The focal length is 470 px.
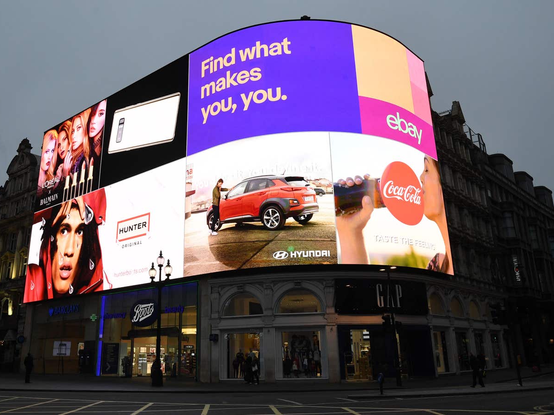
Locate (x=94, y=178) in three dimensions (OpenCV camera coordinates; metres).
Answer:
(-16.74, -2.71, 43.32)

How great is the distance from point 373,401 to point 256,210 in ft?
52.6

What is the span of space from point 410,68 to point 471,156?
17532 mm

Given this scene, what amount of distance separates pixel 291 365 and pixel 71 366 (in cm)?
2347

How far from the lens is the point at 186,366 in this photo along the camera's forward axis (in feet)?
110

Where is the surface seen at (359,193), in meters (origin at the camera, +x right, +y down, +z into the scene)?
(5.60, -0.97, 32.09)

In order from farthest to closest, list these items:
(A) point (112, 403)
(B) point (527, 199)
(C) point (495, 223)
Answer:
(B) point (527, 199)
(C) point (495, 223)
(A) point (112, 403)

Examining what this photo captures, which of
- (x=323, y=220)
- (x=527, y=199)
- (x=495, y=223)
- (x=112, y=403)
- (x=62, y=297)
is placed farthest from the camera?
(x=527, y=199)

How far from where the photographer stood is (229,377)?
3112 cm

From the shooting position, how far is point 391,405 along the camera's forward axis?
1627 cm

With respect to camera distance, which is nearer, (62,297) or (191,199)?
(191,199)

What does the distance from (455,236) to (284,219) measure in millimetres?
18439

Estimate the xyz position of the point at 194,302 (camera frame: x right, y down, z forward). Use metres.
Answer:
(-5.96, 6.90, 34.09)

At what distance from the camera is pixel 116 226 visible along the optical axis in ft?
130

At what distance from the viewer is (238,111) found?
3480cm

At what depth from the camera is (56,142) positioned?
50217 mm

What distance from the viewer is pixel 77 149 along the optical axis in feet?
153

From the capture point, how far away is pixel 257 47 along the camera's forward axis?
3624cm

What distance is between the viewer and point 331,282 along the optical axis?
31020mm

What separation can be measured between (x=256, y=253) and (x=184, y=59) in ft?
64.1

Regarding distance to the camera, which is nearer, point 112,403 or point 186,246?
point 112,403

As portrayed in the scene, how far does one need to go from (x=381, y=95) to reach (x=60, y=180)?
32.4 m
